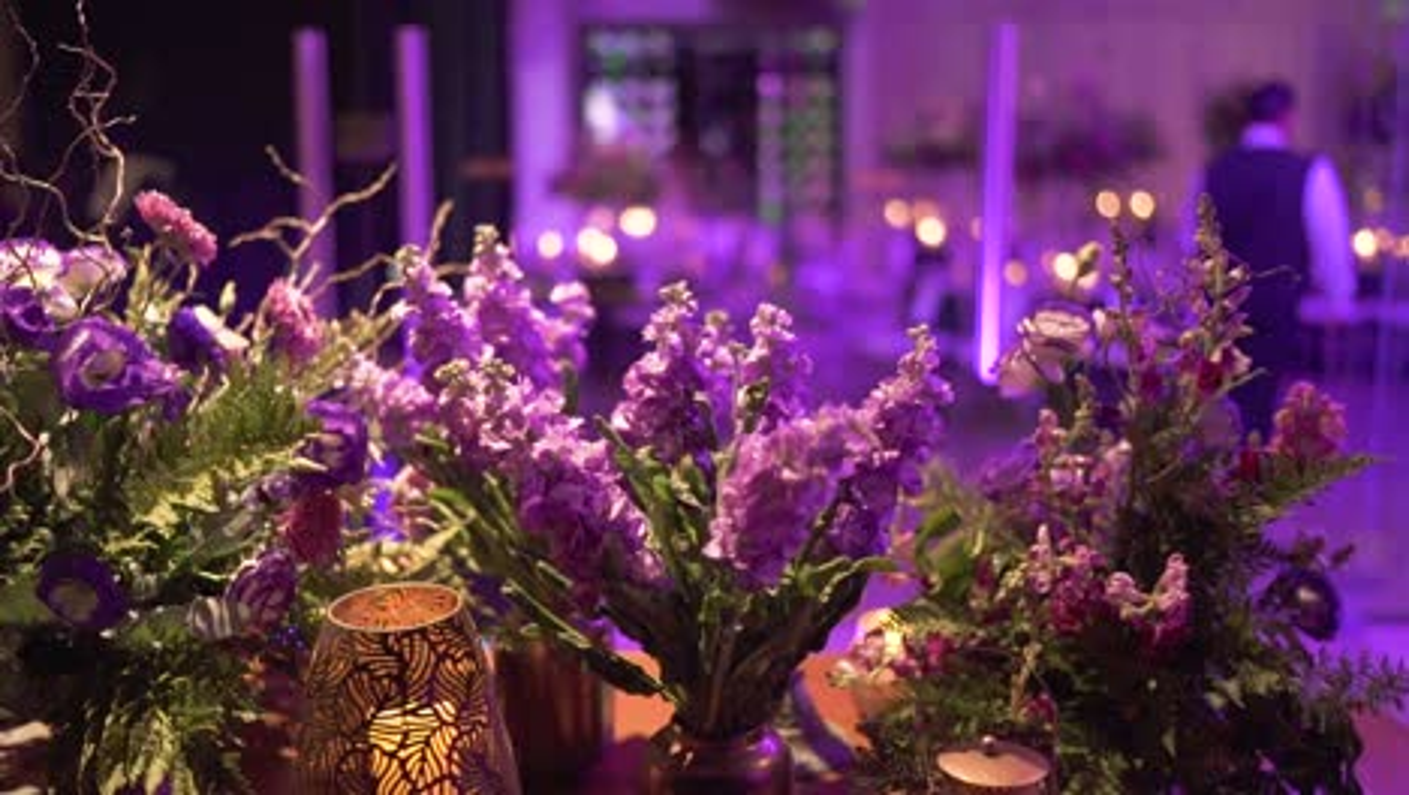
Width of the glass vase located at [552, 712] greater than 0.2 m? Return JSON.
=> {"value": false}
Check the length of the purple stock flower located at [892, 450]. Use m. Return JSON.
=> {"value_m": 0.17}
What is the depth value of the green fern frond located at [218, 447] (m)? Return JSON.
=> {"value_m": 1.97}
